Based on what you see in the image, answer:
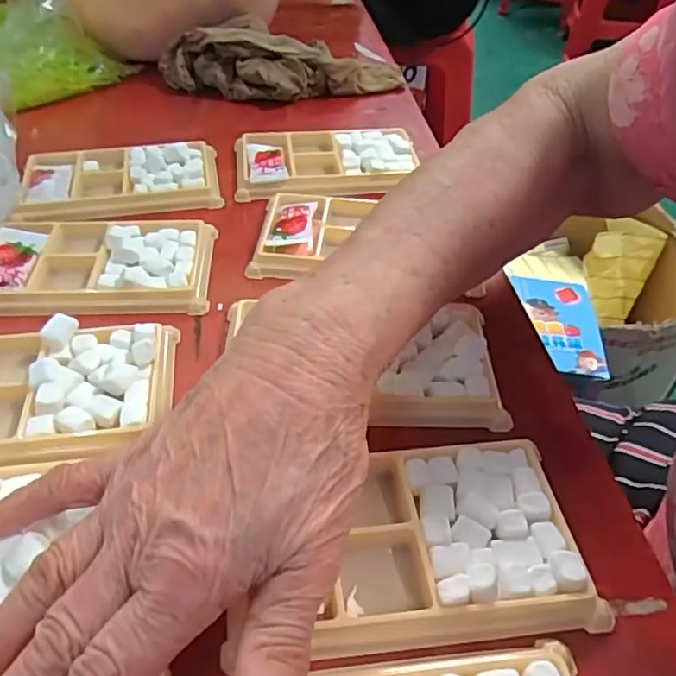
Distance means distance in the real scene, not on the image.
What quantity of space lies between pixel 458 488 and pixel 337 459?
0.258 ft

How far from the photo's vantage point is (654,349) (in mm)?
945

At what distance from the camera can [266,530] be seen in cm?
18.2

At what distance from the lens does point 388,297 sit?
0.740 ft

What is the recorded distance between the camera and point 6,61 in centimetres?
48.9

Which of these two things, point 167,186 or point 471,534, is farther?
point 167,186

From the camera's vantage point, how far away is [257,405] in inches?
7.82

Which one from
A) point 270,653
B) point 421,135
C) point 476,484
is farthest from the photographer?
point 421,135

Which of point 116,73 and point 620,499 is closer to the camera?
point 620,499

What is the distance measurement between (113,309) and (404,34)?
3.567 ft

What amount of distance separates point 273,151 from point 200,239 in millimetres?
115

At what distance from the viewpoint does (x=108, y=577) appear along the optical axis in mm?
185

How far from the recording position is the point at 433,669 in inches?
8.22

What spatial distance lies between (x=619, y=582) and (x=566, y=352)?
52.1 cm

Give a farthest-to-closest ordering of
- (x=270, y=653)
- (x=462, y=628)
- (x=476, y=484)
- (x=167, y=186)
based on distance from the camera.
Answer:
1. (x=167, y=186)
2. (x=476, y=484)
3. (x=462, y=628)
4. (x=270, y=653)

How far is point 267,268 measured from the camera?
1.182 ft

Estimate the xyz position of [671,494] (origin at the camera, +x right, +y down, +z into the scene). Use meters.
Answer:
(0.155, 0.073, 0.296)

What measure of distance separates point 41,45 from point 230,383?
455 mm

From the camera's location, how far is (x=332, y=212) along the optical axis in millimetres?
406

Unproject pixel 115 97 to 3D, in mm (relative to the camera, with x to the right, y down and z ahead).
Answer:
(-200, -215, 531)

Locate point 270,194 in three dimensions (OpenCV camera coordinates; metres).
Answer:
(-0.047, -0.100, 0.420)

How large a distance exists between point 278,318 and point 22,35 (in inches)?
17.56

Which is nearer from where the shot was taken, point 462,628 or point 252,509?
point 252,509
